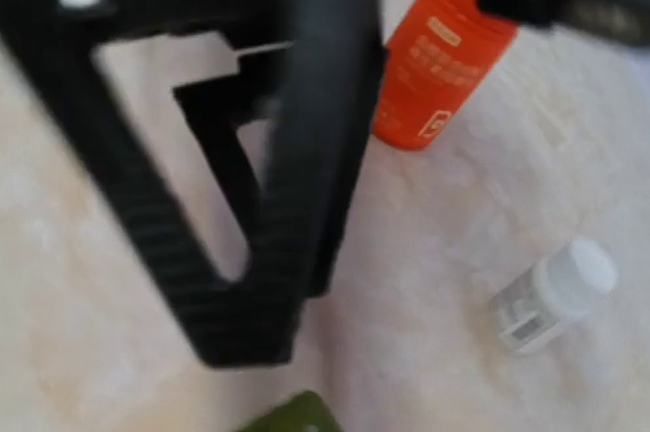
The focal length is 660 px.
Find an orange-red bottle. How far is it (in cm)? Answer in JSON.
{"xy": [447, 43], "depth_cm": 30.1}
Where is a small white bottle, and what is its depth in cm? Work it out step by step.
Location: (559, 290)
Endpoints: (534, 266), (572, 322)
Size in pixels = sqrt((572 - 534)^2 + (322 - 266)^2) = 68 px
True size ≈ 3.1 cm
Distance = focal length * true size / size in pixels = 660 * 3.1 / 68 = 30.1 cm
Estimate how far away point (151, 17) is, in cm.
9.8
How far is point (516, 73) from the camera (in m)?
0.468
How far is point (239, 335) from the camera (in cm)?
10.7
